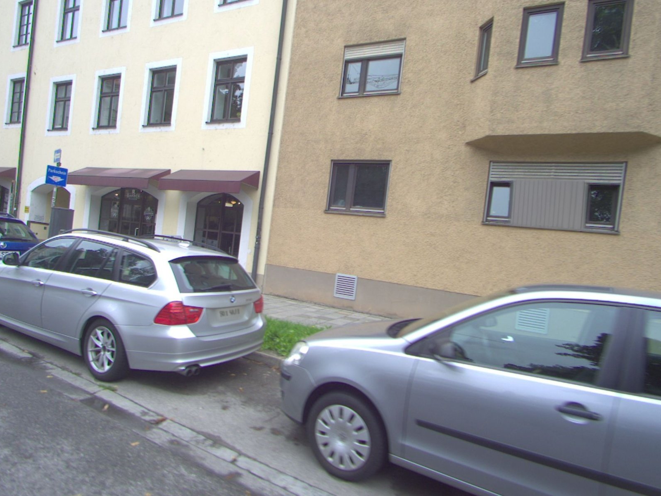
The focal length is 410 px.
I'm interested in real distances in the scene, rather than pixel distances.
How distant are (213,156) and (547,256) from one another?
29.4ft

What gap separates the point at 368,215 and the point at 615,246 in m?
4.80

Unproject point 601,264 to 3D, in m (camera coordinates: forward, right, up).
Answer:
(7.87, 5.01, -0.31)

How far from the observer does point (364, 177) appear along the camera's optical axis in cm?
1267

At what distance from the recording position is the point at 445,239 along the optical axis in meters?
9.04

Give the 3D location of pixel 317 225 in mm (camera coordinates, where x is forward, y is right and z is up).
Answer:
(10340, -356, 536)

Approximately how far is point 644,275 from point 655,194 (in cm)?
140

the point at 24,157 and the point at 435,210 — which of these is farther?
the point at 24,157

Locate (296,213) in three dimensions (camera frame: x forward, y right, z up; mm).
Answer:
(10631, -913, 879)

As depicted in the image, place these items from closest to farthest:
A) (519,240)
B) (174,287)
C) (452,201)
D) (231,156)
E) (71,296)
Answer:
(174,287) < (71,296) < (519,240) < (452,201) < (231,156)

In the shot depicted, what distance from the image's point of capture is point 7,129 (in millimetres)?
16816

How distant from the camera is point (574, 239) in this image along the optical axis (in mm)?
8066

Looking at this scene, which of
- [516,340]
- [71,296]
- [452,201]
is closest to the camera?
[516,340]

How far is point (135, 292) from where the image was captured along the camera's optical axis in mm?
3880

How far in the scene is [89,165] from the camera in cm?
1440

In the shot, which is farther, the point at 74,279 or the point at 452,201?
the point at 452,201

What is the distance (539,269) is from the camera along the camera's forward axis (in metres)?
8.27

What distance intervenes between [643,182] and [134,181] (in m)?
12.5

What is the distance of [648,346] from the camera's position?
7.05 ft

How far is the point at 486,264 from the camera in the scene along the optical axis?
8.67m

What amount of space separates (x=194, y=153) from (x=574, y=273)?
10.3 metres

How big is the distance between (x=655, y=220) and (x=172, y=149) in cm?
1209
